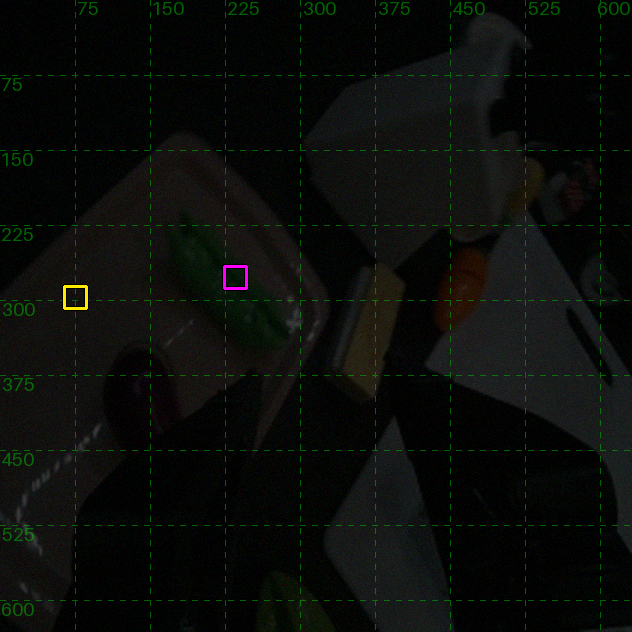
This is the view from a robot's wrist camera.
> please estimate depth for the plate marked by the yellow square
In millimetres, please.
223
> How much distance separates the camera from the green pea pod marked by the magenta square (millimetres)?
235
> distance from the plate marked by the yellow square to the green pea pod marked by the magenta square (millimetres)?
92
